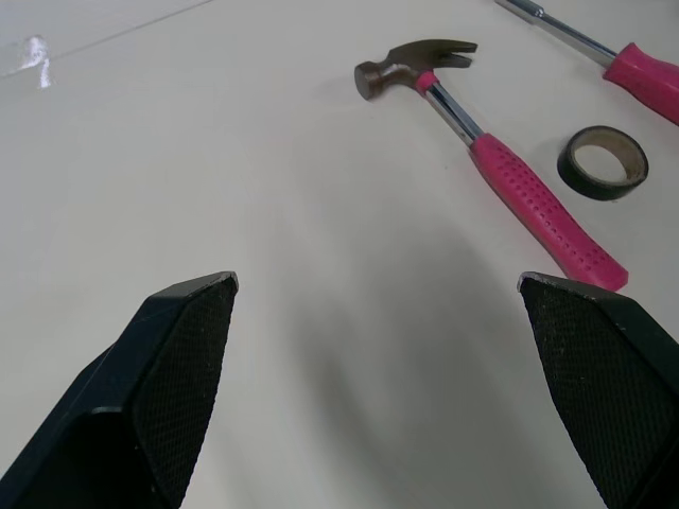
Say the depth of pixel (628, 190). Answer in cm. Just the number.
=> 21.3
Quick one: depth of pixel (440, 312)? Answer in cm. Just the number.
=> 19.7
What depth does the camera see pixel (334, 332) at? Answer in cm. Just the number.
=> 19.4
What depth would a depth sensor at the camera report for pixel (348, 178)? Answer in cm. Just the number.
=> 22.8
Which is nearer in depth, pixel (188, 389) or pixel (407, 188)?
=> pixel (188, 389)
